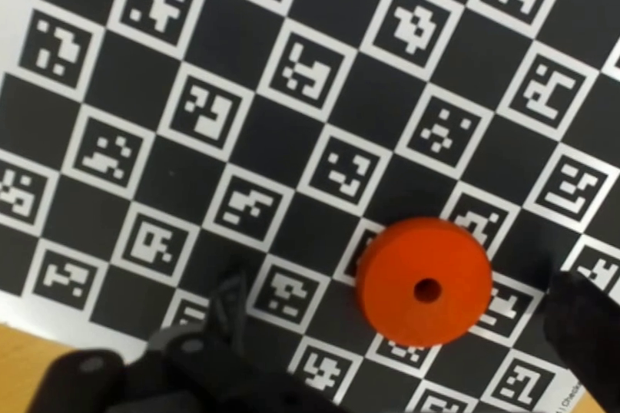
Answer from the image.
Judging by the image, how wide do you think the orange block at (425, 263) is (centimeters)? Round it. around 4 centimeters
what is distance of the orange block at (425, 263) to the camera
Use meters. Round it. around 0.15 meters
